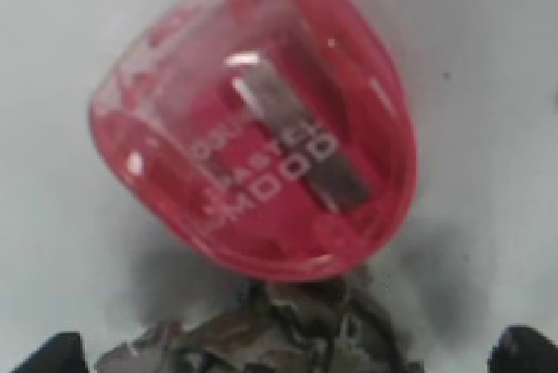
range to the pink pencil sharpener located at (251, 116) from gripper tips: 4.4 centimetres
